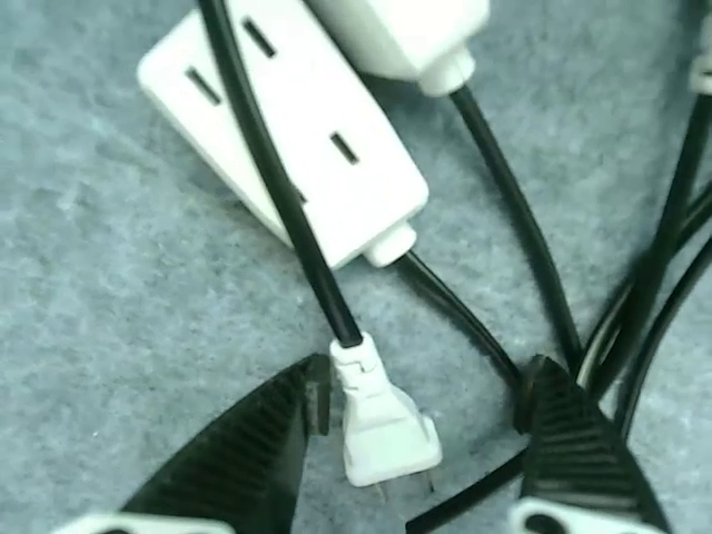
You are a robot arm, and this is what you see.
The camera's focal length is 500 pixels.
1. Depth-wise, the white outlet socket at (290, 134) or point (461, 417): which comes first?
white outlet socket at (290, 134)
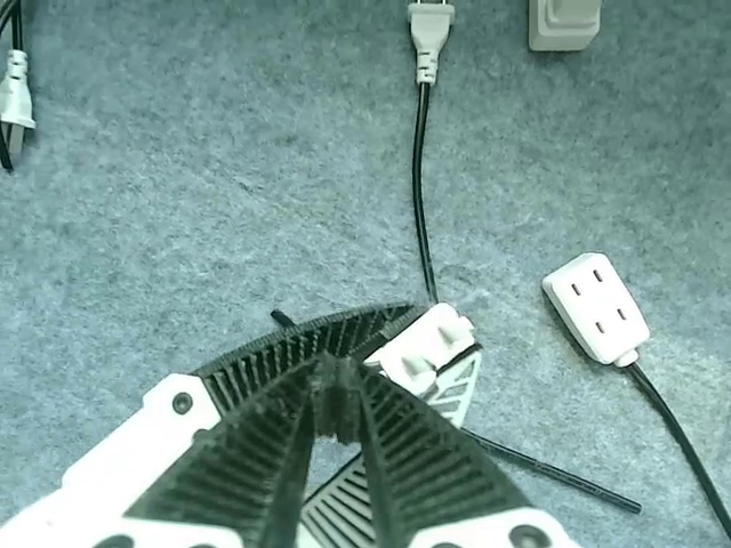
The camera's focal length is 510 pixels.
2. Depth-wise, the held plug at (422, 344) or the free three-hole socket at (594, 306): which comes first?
held plug
